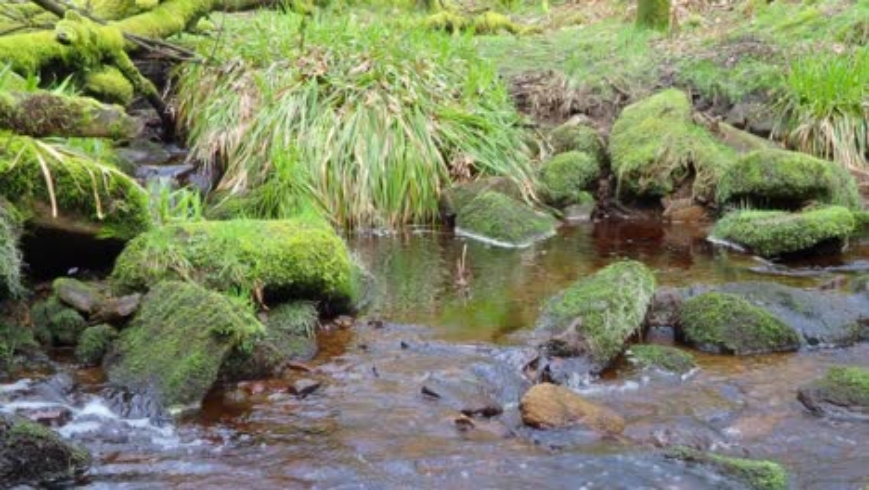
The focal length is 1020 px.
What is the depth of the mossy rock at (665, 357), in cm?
484.0
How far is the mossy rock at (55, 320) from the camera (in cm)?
480.1
